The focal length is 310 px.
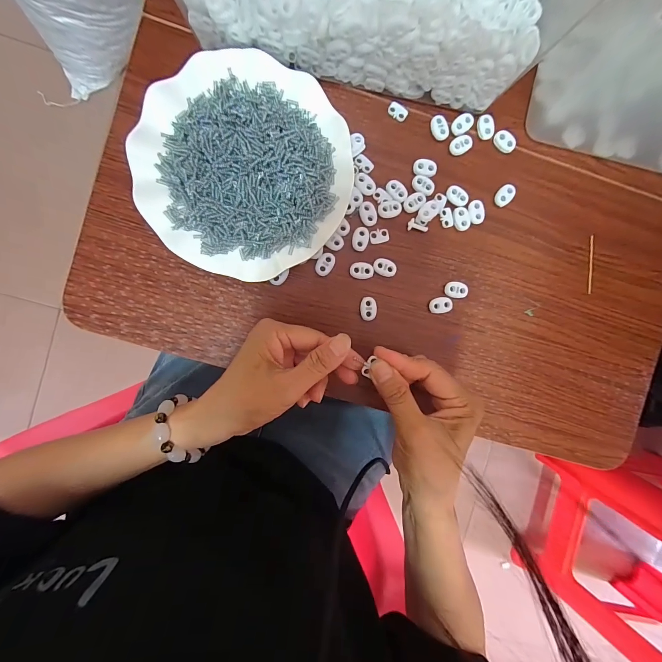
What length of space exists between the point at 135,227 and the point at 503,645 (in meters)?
1.235

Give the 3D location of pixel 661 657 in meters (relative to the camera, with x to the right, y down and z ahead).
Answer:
(0.608, 0.600, 0.572)

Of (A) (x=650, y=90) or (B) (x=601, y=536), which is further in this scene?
(B) (x=601, y=536)

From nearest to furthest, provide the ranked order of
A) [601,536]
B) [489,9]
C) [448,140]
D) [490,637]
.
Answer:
1. [489,9]
2. [448,140]
3. [490,637]
4. [601,536]

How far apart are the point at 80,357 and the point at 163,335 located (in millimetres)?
798

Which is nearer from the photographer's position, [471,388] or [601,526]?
[471,388]

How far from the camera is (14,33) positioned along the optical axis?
0.802 metres

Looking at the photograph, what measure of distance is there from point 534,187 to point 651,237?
0.449 ft

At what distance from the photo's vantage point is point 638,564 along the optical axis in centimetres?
88.1

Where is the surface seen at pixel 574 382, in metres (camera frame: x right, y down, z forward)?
(0.254, 0.054, 0.324)

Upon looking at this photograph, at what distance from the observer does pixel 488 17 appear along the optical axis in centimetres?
23.6

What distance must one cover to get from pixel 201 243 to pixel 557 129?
0.358m

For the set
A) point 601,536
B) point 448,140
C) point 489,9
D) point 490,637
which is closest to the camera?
point 489,9

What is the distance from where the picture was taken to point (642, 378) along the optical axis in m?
0.331

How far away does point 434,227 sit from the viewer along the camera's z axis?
0.305 metres

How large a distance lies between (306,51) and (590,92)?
0.898ft

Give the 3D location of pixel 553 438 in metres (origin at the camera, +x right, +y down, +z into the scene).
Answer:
(0.232, 0.112, 0.323)

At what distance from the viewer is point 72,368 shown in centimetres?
85.1

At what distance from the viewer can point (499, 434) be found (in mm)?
319

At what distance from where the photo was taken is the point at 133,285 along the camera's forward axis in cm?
29.0

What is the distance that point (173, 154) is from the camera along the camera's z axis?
266 millimetres

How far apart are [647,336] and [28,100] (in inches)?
53.85

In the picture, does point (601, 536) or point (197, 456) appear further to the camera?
point (601, 536)
